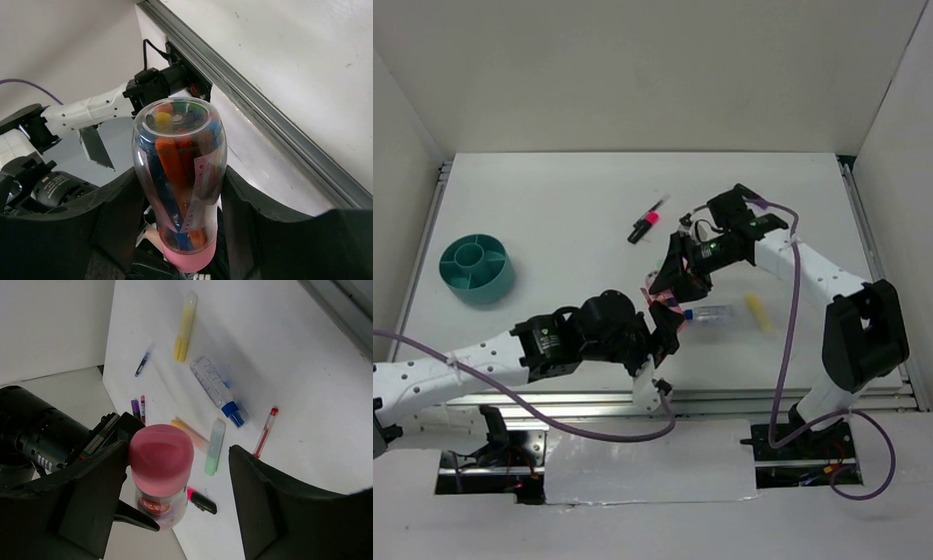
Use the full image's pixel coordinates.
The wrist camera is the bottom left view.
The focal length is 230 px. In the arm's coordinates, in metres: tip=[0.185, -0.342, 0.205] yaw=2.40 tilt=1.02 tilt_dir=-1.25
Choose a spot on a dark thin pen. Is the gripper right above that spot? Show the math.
Dark thin pen: pixel (144, 360)
Spot straight below the gripper: (177, 447)
Offset right in the picture ≈ -0.412 m
Offset up in the picture ≈ -0.027 m, after correcting for the viewing angle (in raw pixels, the point is above the landing spot)
Picture right, in the arm's axes = (cos(yaw), sin(yaw)) = (cos(2.40), sin(2.40)) = (-0.737, 0.675)
Picture up, in the arm's axes = (-sin(yaw), cos(yaw)) = (-0.675, -0.737)
Move = offset right * picture right + offset up * picture up = -0.412 * (-0.737, 0.675) + (-0.027) * (-0.675, -0.737) = (0.322, -0.258) m
Goal = tip + move = (0.185, -0.342) + (0.322, -0.258) = (0.507, -0.600) m
Length of the move = sqrt(0.322^2 + (-0.258)^2) = 0.413 m
Lined up (within 0.02 m)? 0.413 >= 0.02, so no
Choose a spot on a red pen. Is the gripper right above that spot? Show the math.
Red pen: pixel (265, 432)
Spot straight below the gripper: (177, 447)
Offset right in the picture ≈ -0.062 m, after correcting for the viewing angle (in raw pixels, the point is right of the landing spot)
Offset up in the picture ≈ -0.074 m, after correcting for the viewing angle (in raw pixels, the point is above the landing spot)
Picture right, in the arm's axes = (cos(yaw), sin(yaw)) = (cos(2.40), sin(2.40)) = (-0.737, 0.675)
Picture up, in the arm's axes = (-sin(yaw), cos(yaw)) = (-0.675, -0.737)
Move = offset right * picture right + offset up * picture up = -0.062 * (-0.737, 0.675) + (-0.074) * (-0.675, -0.737) = (0.096, 0.013) m
Goal = tip + move = (0.185, -0.342) + (0.096, 0.013) = (0.281, -0.329) m
Length of the move = sqrt(0.096^2 + 0.013^2) = 0.097 m
Lined up (within 0.02 m)? 0.097 >= 0.02, so no
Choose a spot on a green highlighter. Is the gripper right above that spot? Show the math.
Green highlighter: pixel (214, 446)
Spot straight below the gripper: (177, 447)
Offset right in the picture ≈ -0.151 m, after correcting for the viewing angle (in raw pixels, the point is right of the landing spot)
Offset up in the picture ≈ -0.138 m
Picture right, in the arm's axes = (cos(yaw), sin(yaw)) = (cos(2.40), sin(2.40)) = (-0.737, 0.675)
Picture up, in the arm's axes = (-sin(yaw), cos(yaw)) = (-0.675, -0.737)
Move = offset right * picture right + offset up * picture up = -0.151 * (-0.737, 0.675) + (-0.138) * (-0.675, -0.737) = (0.204, 0.000) m
Goal = tip + move = (0.185, -0.342) + (0.204, 0.000) = (0.389, -0.342) m
Length of the move = sqrt(0.204^2 + 0.000^2) = 0.204 m
Lined up (within 0.02 m)? 0.204 >= 0.02, so no
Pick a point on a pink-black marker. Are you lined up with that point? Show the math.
Pink-black marker: pixel (201, 500)
Spot straight below the gripper: (177, 447)
Offset right in the picture ≈ -0.187 m, after correcting for the viewing angle (in raw pixels, the point is right of the landing spot)
Offset up in the picture ≈ -0.300 m
Picture right, in the arm's axes = (cos(yaw), sin(yaw)) = (cos(2.40), sin(2.40)) = (-0.737, 0.675)
Picture up, in the arm's axes = (-sin(yaw), cos(yaw)) = (-0.675, -0.737)
Move = offset right * picture right + offset up * picture up = -0.187 * (-0.737, 0.675) + (-0.300) * (-0.675, -0.737) = (0.340, 0.095) m
Goal = tip + move = (0.185, -0.342) + (0.340, 0.095) = (0.525, -0.247) m
Length of the move = sqrt(0.340^2 + 0.095^2) = 0.353 m
Lined up (within 0.02 m)? 0.353 >= 0.02, so no
